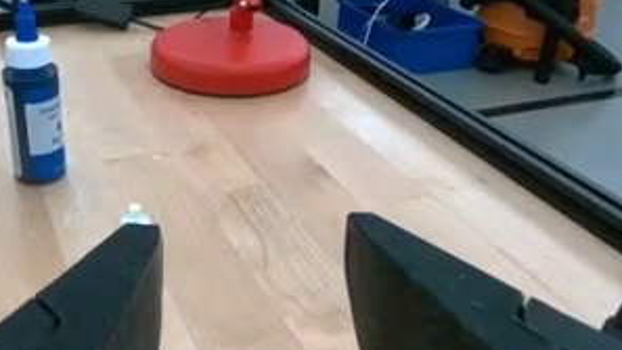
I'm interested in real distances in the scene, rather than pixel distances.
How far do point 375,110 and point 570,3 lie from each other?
96.38 inches

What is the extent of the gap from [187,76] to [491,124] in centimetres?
24.6

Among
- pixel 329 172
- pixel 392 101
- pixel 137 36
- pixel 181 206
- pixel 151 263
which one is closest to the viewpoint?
pixel 151 263

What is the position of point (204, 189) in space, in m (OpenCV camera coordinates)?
(-0.072, 0.010, 0.450)

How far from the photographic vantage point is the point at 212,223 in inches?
16.51

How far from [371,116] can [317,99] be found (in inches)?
2.00

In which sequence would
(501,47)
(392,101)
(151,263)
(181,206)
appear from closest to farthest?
(151,263) < (181,206) < (392,101) < (501,47)

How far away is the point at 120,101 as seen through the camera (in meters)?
0.551

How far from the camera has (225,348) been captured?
0.334 metres

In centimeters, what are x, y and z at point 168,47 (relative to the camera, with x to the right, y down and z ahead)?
(-13.0, -11.6, 59.6)

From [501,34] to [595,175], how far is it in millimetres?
811

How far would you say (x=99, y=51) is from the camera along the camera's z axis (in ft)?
2.113

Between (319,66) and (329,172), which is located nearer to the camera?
(329,172)

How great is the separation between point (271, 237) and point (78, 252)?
0.115 m

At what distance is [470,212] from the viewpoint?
1.497 feet

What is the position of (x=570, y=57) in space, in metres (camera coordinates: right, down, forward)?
(1.036, -0.484, 2.935)

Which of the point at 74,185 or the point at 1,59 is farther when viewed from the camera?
the point at 1,59

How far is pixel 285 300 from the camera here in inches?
14.49

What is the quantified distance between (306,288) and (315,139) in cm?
17.2

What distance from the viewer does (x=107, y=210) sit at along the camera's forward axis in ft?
1.372

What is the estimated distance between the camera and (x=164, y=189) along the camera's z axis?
1.462 ft

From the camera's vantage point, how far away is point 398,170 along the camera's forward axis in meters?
0.496

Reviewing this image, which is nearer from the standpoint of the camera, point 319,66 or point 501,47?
point 319,66
